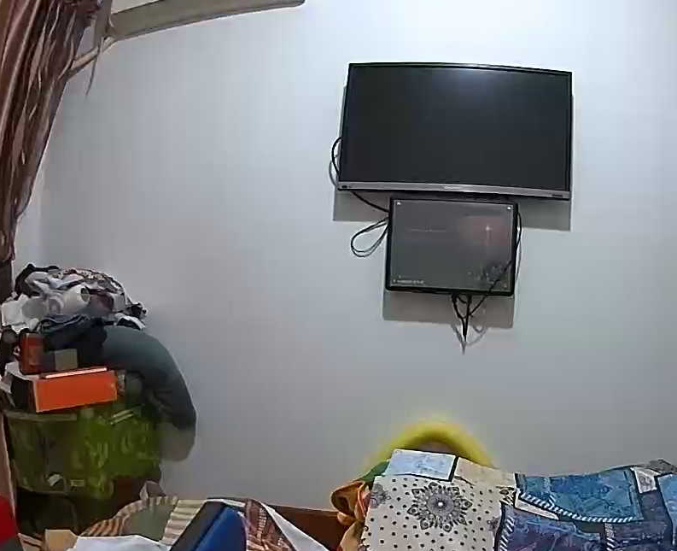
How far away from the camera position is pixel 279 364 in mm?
1758

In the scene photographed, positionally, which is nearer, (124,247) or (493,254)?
(493,254)

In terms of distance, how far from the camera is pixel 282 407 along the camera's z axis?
1.752 metres

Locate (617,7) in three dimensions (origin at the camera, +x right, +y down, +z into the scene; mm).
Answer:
(927, -1029, 1541)

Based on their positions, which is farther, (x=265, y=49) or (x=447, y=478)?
(x=265, y=49)

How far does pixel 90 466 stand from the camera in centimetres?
139.8

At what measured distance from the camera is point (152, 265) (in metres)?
1.884

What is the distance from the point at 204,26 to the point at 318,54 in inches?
21.31

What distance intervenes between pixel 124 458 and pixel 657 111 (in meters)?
2.120

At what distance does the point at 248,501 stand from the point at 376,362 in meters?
0.699

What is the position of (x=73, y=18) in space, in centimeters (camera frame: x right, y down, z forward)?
(-125.8, -118.5, 196.5)

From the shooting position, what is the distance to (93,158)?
6.522 feet

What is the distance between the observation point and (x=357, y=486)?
0.895 meters

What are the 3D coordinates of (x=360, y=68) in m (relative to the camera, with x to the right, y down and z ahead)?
(0.045, -0.692, 1.669)

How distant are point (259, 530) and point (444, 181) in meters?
1.116

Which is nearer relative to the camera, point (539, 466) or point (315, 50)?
point (539, 466)

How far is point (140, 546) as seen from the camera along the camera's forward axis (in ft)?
3.022

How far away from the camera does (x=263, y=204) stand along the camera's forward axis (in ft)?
5.890

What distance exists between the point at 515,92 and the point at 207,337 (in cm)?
131.5

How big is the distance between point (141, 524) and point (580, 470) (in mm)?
1359

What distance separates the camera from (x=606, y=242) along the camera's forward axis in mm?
1525

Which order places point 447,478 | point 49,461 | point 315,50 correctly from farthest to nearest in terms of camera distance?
point 315,50
point 49,461
point 447,478

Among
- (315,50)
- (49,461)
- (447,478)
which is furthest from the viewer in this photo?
(315,50)
